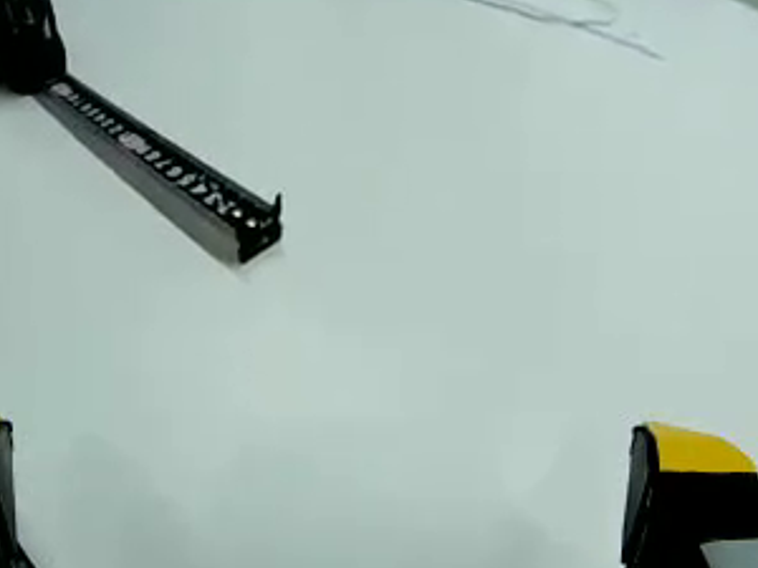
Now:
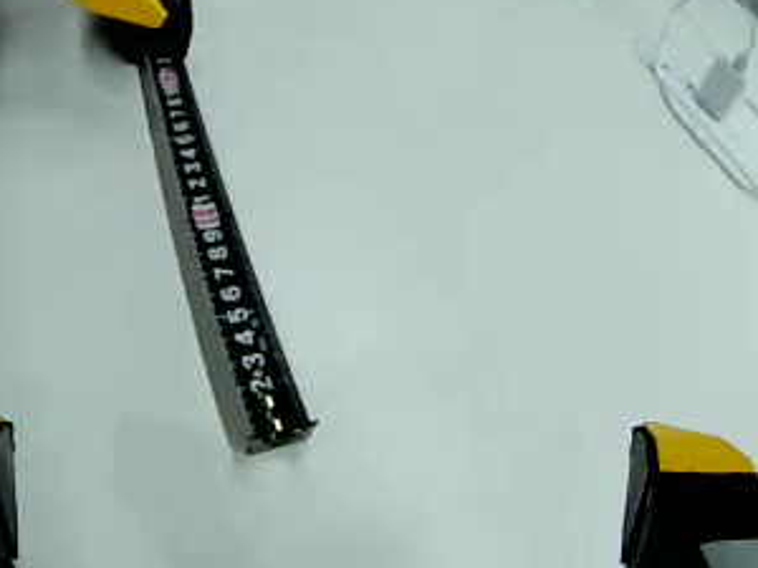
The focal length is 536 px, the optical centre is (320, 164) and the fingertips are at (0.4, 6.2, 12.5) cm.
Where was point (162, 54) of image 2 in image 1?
[48, 76]
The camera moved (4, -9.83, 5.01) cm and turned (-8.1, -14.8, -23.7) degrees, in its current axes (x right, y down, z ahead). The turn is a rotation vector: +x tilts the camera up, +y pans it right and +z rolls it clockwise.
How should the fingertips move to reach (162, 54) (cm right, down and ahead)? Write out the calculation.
In image 1: (48, 76)
Lens distortion: too large to triangulate
Depth ≈ 30.1 cm
Right of the camera ≈ -9.3 cm
Down from the camera ≈ -6.5 cm
Offset = (right, down, depth) - fingertips = (-9.3, -6.5, 30.1) - (0.4, 6.2, 12.5) = (-9.7, -12.7, 17.6) cm
Between the fingers? no
